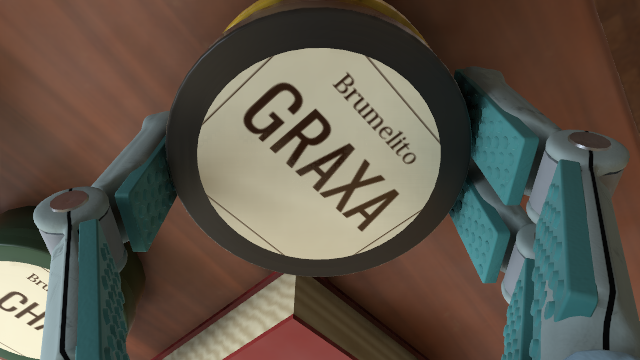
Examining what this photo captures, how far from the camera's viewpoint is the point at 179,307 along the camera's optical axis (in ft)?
0.752

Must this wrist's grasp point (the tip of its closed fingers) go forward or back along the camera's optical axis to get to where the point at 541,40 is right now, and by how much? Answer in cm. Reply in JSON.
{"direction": "forward", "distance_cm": 2.4}

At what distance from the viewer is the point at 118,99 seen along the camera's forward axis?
16.5 centimetres

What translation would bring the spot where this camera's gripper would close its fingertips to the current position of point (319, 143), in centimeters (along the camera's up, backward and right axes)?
(0.1, 2.0, 0.0)

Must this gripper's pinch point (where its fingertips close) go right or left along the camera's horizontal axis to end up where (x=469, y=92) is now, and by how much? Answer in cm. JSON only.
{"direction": "right", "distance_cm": 4.3}

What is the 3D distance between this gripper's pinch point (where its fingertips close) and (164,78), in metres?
0.073

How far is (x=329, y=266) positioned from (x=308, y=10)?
7.8cm

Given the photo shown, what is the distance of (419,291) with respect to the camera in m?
0.224

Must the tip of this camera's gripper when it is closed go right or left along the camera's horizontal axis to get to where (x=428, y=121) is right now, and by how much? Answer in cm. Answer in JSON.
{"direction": "right", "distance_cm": 2.8}

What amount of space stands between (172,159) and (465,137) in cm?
7.8

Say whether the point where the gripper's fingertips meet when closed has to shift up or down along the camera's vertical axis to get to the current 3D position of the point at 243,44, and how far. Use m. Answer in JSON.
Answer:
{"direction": "up", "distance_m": 0.023}

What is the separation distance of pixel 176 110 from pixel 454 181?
0.253 ft

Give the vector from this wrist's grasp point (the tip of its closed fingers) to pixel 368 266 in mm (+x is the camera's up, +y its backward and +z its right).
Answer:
(-36, -4, 16)

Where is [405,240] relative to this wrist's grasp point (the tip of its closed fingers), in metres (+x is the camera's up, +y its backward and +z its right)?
(-0.027, 0.001, 0.027)

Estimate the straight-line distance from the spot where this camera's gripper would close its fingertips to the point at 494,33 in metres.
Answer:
0.081

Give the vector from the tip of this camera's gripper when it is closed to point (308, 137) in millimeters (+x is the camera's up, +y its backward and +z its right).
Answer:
(3, 21, -3)

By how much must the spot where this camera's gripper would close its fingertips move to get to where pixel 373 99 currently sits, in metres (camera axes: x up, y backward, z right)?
(0.011, 0.026, 0.014)

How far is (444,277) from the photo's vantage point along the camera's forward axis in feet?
0.716

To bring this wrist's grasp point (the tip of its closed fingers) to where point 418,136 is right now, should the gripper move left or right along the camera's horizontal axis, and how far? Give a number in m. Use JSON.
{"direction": "right", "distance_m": 0.026}

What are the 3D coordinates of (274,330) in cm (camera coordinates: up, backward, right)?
(-6.5, -18.1, -2.0)
